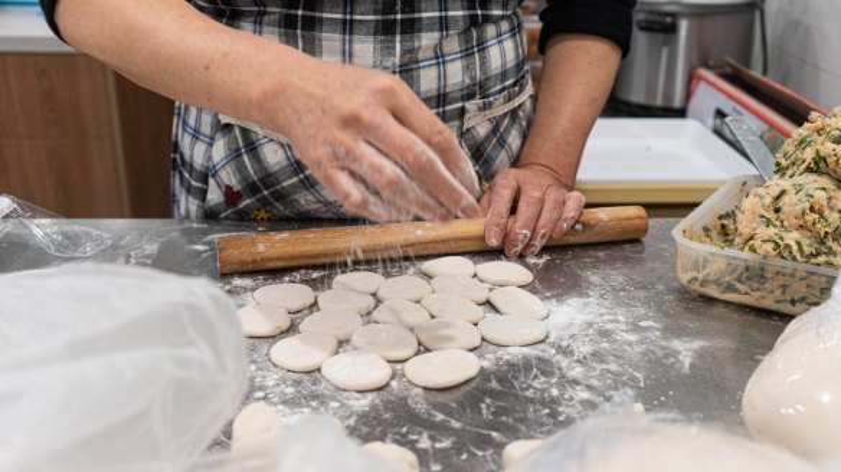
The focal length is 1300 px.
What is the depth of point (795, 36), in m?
1.55
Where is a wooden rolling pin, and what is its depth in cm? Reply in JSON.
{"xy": [405, 241], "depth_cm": 108.7}
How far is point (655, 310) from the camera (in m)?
1.02
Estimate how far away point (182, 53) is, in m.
0.94
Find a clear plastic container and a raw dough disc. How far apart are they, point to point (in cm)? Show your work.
Clear plastic container: pixel (745, 265), depth ≈ 99.1 cm
Raw dough disc: pixel (442, 369), depth ≈ 92.4 cm
Offset in the image plane ≈ 24.2 cm
Depth offset = 99.1 − 92.4 = 6.7 cm
Straight-line distance = √(offset in the image plane² + depth offset²) = √(24.2² + 6.7²) = 25.1 cm
